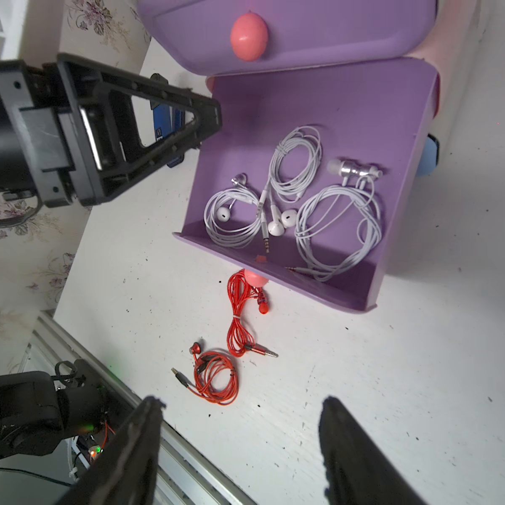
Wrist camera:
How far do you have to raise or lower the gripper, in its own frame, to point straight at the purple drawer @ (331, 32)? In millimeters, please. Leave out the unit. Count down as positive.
-120
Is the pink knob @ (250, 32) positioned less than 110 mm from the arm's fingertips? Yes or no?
No
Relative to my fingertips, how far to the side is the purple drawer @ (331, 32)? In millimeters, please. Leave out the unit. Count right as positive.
55
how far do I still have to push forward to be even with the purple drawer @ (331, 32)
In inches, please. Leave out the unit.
5.5
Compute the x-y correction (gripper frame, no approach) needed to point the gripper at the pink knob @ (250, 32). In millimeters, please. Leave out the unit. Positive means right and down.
8, -121
